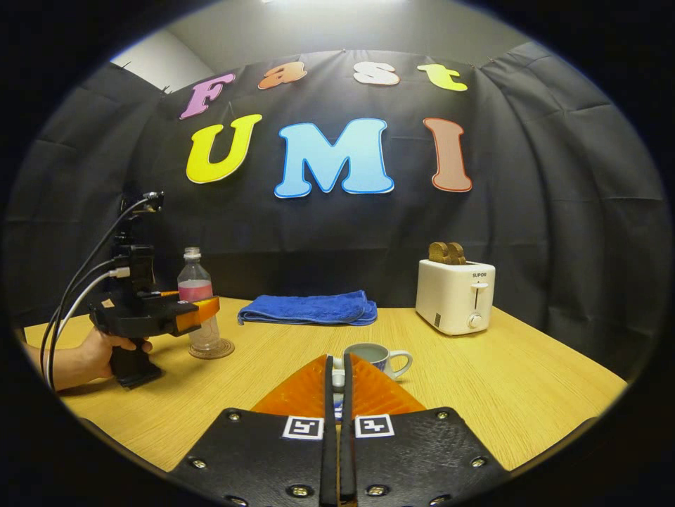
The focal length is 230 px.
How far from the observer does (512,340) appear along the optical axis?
32.4cm

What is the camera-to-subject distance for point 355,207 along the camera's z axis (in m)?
0.627

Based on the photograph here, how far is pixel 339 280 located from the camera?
2.148ft

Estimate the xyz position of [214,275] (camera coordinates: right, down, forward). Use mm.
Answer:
(-423, 84, 688)

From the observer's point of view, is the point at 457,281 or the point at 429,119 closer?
the point at 457,281

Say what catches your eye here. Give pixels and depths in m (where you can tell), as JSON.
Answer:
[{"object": "folded blue towel", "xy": [306, 308], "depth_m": 0.552}, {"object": "small white teapot lid", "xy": [338, 380]}, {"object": "wooden table", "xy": [517, 394]}, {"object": "white toaster", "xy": [455, 296], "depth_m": 0.393}, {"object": "bottle", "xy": [197, 291], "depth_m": 0.297}]

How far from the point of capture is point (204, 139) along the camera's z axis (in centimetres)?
64.5

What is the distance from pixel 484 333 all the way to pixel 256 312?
54.3 centimetres

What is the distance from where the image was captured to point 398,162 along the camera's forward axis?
0.612 metres

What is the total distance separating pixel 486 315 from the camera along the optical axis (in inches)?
15.04

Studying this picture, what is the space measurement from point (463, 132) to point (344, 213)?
560 millimetres

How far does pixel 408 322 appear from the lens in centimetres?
51.9

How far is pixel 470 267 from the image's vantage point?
1.285 ft

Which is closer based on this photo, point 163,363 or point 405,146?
point 163,363

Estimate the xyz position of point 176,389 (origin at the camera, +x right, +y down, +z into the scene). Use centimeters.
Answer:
(-22.6, 21.3, 19.3)

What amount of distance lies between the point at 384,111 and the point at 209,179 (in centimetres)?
65.2

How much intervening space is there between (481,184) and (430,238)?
11.37 inches

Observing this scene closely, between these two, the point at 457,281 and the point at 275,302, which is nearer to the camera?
the point at 457,281
